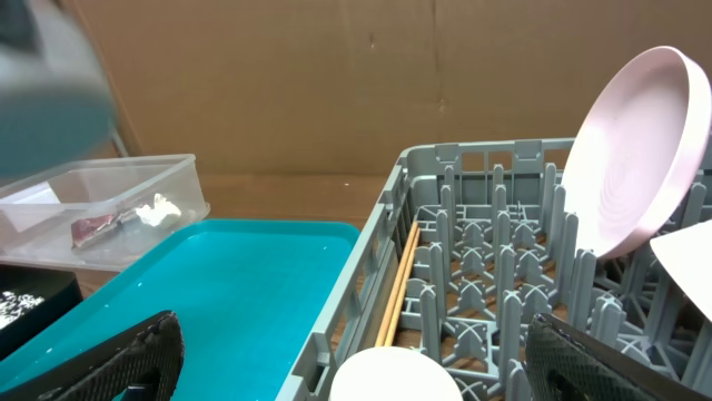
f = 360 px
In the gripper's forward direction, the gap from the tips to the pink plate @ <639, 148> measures 0.227 m.
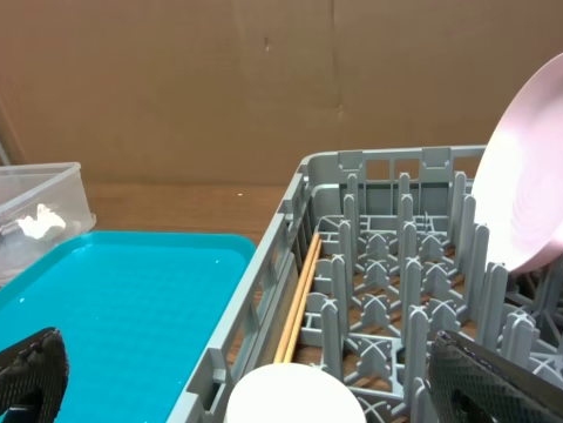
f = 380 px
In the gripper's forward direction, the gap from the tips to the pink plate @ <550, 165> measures 0.223 m.
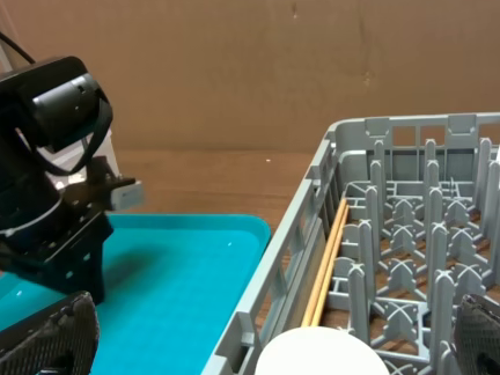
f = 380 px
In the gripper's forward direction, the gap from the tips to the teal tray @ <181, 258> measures 0.283 m.
